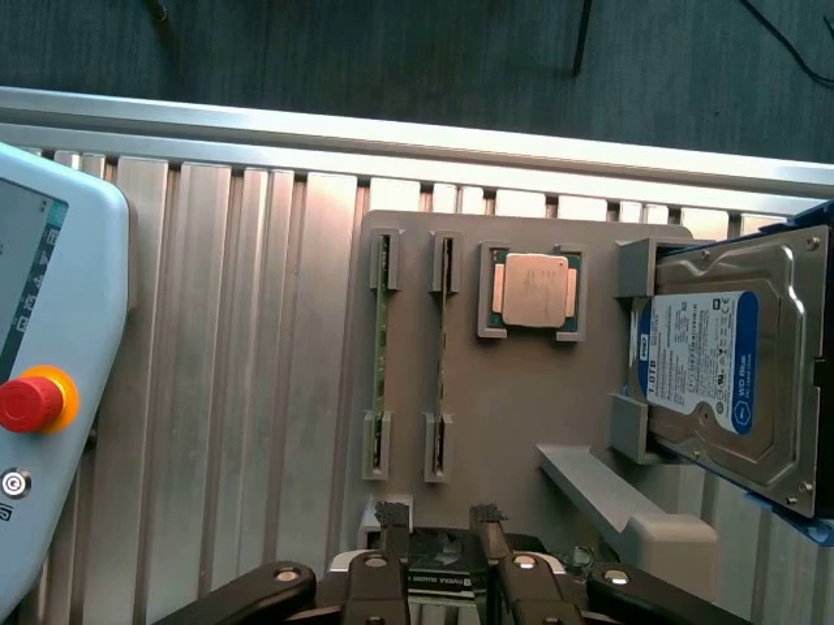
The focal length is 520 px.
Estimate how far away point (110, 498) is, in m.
0.321
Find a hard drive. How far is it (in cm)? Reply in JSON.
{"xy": [727, 365], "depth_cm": 21.8}
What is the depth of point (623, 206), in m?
0.327
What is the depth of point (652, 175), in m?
0.330
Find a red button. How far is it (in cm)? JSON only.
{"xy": [30, 400], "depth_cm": 26.2}
